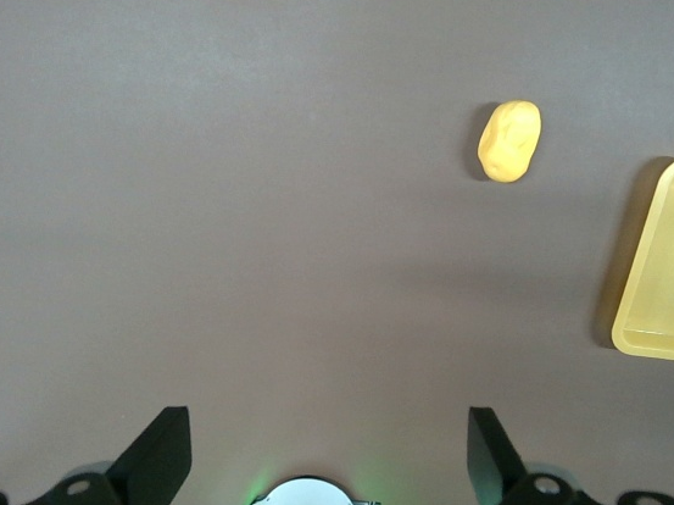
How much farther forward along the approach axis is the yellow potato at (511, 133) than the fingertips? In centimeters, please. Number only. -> 37.6
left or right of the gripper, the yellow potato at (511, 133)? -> right
